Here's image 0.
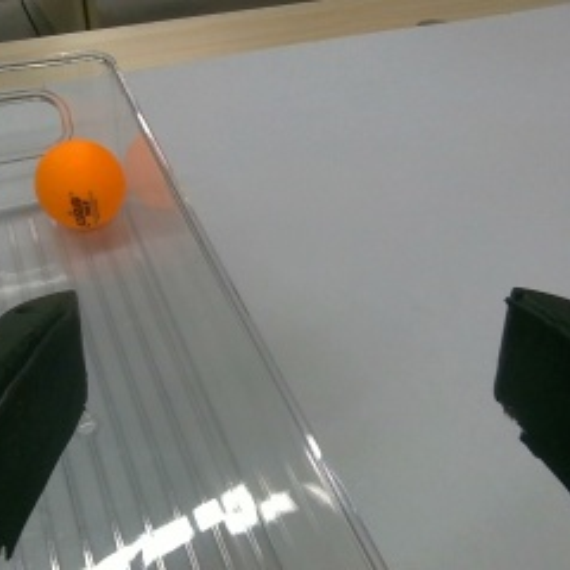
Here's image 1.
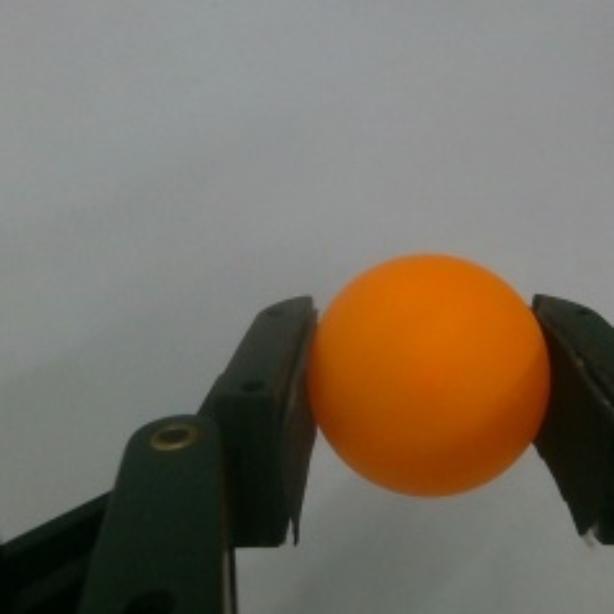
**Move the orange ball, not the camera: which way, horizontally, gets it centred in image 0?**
Right

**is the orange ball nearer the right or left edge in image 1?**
Right

